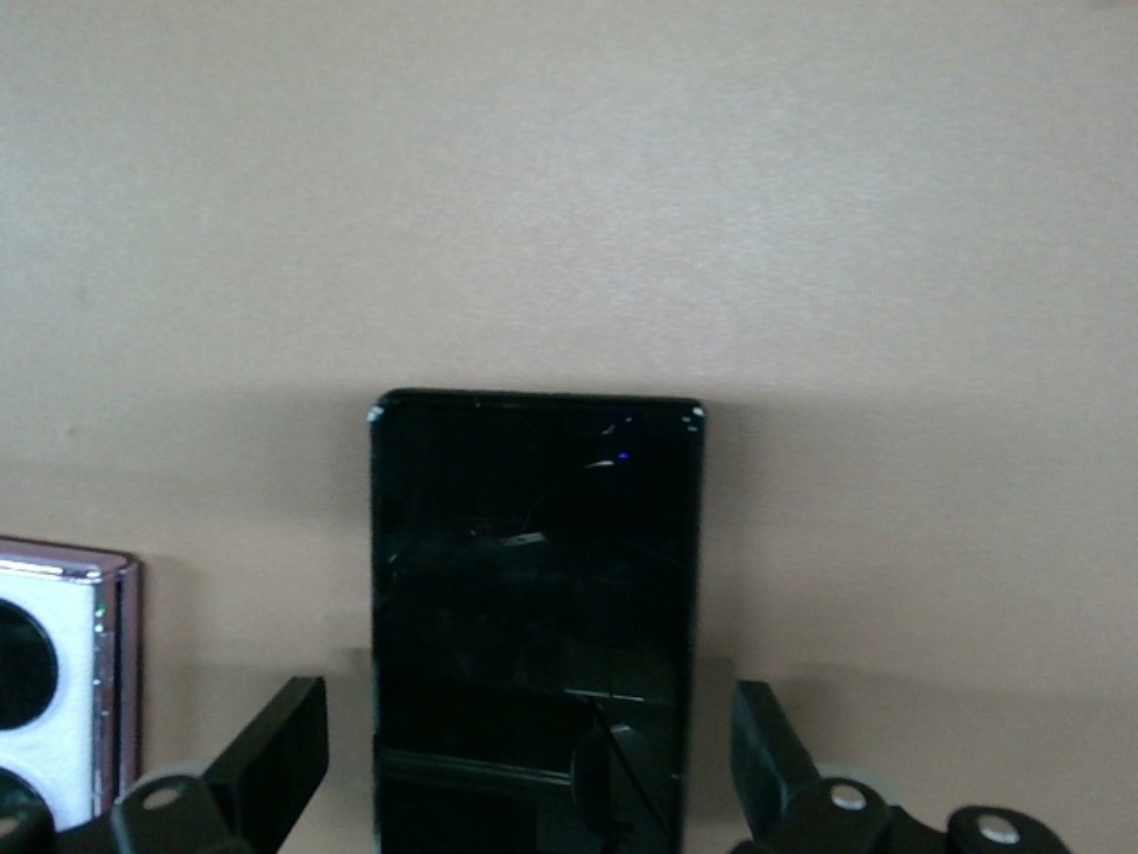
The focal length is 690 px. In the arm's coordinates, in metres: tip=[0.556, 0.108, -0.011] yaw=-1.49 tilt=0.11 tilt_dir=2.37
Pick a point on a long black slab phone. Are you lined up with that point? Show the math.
Long black slab phone: at (534, 614)
Going straight down, the gripper lands at: (531, 695)
Error right in the image ≈ 0.003 m
Error up in the image ≈ 0.027 m
Image right, in the arm's axes = (cos(yaw), sin(yaw)) = (cos(-1.49), sin(-1.49)) = (0.081, -0.997)
Image up, in the arm's axes = (-sin(yaw), cos(yaw)) = (0.997, 0.081)
Move = error right × image right + error up × image up = 0.003 × (0.081, -0.997) + 0.027 × (0.997, 0.081) = (0.027, -0.001) m
Goal = tip + move = (0.556, 0.108) + (0.027, -0.001) = (0.583, 0.107) m
Length of the move = √(0.027² + (-0.001)²) = 0.027 m
Lined up (within 0.02 m)? 0.027 ≥ 0.02, so no
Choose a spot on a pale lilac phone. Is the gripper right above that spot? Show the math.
Pale lilac phone: at (63, 676)
Going straight down, the gripper lands at: (531, 695)
Error right in the image ≈ -0.103 m
Error up in the image ≈ 0.012 m
Image right, in the arm's axes = (cos(yaw), sin(yaw)) = (cos(-1.49), sin(-1.49)) = (0.081, -0.997)
Image up, in the arm's axes = (-sin(yaw), cos(yaw)) = (0.997, 0.081)
Move = error right × image right + error up × image up = -0.103 × (0.081, -0.997) + 0.012 × (0.997, 0.081) = (0.004, 0.104) m
Goal = tip + move = (0.556, 0.108) + (0.004, 0.104) = (0.560, 0.212) m
Length of the move = √(0.004² + 0.104²) = 0.104 m
Lined up (within 0.02 m)? 0.104 ≥ 0.02, so no
